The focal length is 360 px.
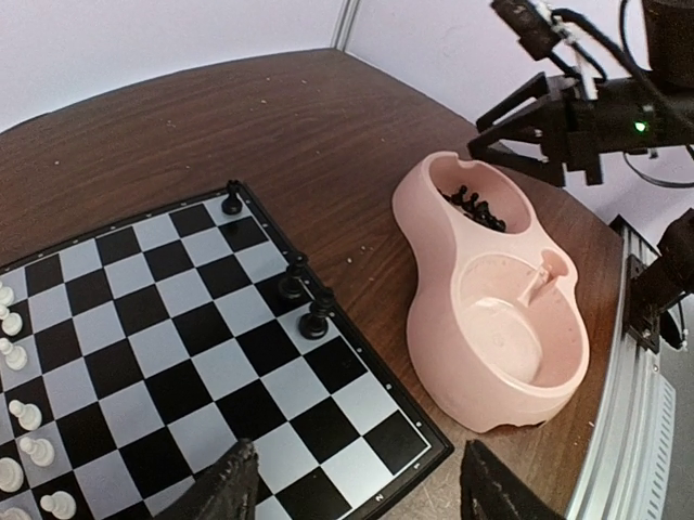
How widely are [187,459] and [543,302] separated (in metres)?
0.305

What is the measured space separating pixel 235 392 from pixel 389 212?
24.0 centimetres

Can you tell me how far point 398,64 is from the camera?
0.702m

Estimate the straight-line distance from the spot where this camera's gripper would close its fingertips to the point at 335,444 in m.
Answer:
0.114

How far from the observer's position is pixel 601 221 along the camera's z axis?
53.7 cm

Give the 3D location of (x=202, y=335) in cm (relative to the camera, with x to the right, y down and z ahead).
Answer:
(-9.8, 4.0, 21.4)

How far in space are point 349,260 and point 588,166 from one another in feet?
0.673

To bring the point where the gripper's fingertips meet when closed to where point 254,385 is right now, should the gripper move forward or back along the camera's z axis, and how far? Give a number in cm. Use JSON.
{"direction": "forward", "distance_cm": 11.2}

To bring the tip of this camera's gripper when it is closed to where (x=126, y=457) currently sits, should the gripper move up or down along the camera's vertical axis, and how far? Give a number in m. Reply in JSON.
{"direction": "down", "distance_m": 0.048}

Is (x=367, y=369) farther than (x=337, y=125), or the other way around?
(x=337, y=125)

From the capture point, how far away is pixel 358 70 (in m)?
0.633

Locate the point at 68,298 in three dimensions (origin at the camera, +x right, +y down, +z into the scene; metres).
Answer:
(-0.197, 0.019, 0.196)

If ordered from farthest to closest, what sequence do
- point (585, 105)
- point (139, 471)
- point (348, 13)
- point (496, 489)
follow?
point (348, 13) > point (585, 105) > point (139, 471) > point (496, 489)

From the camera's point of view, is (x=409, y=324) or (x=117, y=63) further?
(x=117, y=63)

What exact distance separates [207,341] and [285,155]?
0.803ft

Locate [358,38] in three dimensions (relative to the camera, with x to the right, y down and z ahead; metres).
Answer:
(0.002, -0.534, 0.723)

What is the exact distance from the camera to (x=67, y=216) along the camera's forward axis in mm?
253

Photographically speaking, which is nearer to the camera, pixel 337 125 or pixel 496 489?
pixel 496 489

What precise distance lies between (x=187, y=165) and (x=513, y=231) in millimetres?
351

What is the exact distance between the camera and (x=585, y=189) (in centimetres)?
59.3

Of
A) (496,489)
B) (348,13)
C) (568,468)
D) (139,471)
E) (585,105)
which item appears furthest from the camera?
(348,13)

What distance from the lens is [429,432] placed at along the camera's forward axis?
216 millimetres

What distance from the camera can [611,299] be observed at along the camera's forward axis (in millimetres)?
399

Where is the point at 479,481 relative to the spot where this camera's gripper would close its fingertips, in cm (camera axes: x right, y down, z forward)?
(2.9, -0.1, -1.7)

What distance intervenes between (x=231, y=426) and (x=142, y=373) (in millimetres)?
63

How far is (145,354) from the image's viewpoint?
0.194 meters

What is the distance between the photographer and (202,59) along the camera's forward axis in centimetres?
51.1
